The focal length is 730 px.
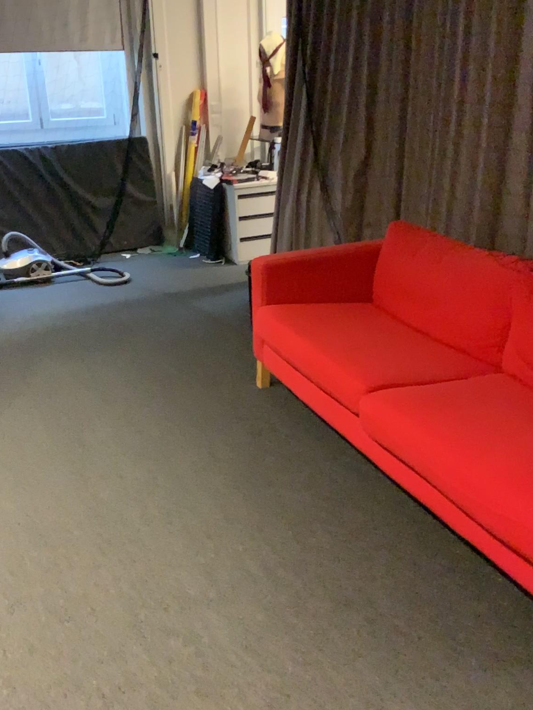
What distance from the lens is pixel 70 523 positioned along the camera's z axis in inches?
99.4

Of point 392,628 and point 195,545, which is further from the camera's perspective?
point 195,545

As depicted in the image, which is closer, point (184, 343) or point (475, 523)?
point (475, 523)

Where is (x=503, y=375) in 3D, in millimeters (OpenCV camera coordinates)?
(875, 74, 2700)

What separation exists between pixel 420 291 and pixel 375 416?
2.93 feet

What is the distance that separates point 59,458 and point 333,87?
260 cm

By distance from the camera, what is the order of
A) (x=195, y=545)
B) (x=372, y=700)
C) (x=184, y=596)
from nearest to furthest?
(x=372, y=700)
(x=184, y=596)
(x=195, y=545)

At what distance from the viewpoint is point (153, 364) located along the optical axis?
12.5 ft

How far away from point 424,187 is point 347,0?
116cm

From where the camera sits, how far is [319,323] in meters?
3.13

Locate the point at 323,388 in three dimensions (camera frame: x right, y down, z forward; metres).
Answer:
(0.22, 0.13, 2.85)

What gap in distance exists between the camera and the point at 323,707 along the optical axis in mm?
1800

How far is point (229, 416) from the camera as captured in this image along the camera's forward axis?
3.25 meters

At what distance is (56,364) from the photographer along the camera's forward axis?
3821mm

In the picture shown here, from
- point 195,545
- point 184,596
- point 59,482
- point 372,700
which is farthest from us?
point 59,482

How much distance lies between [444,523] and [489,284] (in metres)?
0.99

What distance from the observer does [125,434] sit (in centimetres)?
312

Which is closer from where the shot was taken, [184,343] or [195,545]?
[195,545]

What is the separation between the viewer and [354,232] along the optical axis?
429 cm

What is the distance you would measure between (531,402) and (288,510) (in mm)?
904

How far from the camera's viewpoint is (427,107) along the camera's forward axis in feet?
11.9

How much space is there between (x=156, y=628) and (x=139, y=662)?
128 millimetres

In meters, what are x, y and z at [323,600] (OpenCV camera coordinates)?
(0.17, 0.72, 2.15)
